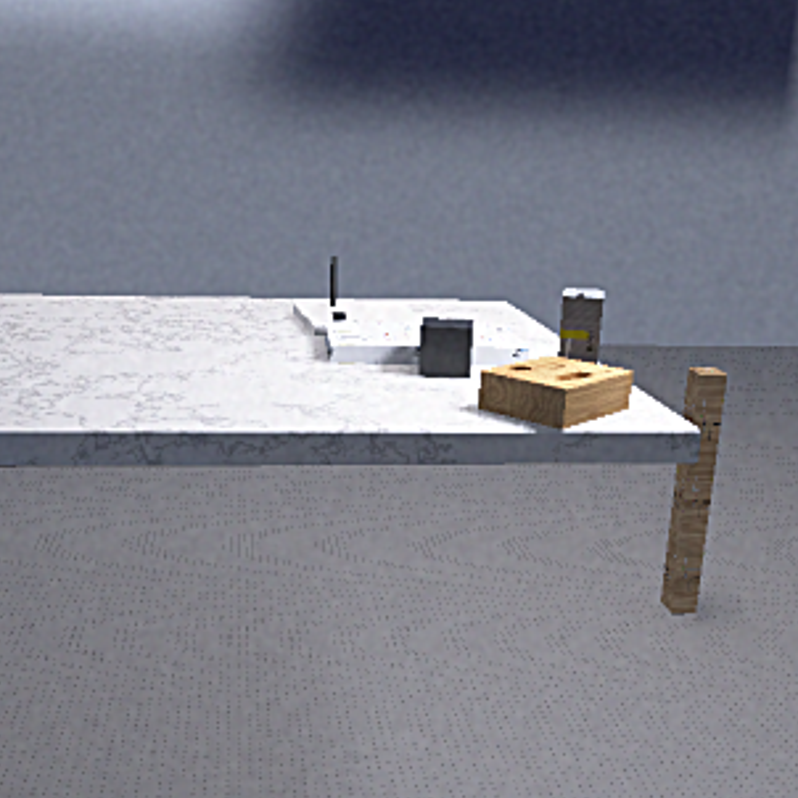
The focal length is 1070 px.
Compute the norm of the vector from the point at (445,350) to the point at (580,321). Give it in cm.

13

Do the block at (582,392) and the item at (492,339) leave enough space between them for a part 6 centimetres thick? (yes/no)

Yes.

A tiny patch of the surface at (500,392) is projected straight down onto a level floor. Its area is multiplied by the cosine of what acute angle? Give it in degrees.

89

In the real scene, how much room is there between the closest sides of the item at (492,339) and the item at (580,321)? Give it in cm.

6

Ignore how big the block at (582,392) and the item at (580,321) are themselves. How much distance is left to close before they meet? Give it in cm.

1

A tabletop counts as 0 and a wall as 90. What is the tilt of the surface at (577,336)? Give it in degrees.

90

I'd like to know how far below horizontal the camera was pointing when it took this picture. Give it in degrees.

14

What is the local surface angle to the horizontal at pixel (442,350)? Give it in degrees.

90

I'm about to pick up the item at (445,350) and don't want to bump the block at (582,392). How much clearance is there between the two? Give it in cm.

8

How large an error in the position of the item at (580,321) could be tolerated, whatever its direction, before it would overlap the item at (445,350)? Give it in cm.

8

